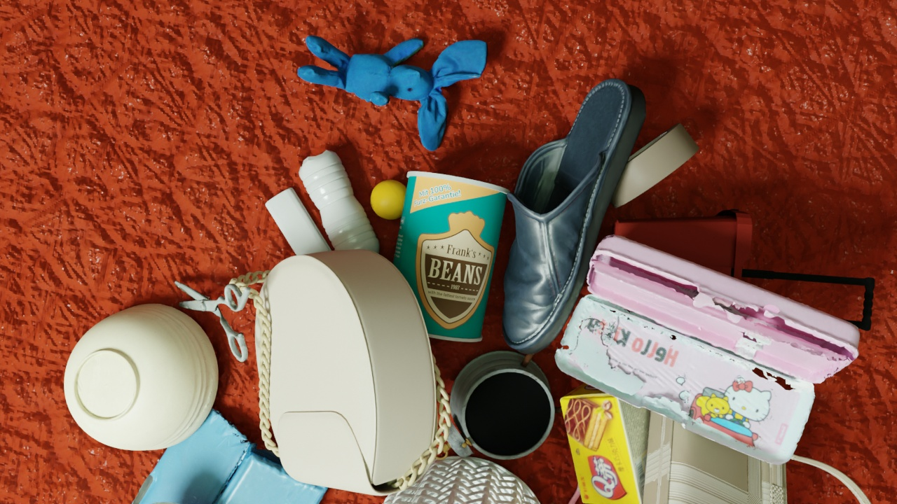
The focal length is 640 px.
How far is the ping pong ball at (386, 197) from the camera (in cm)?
64.6
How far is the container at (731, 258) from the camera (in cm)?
59.3
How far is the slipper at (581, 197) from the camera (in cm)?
59.2
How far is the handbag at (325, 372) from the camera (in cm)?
56.9
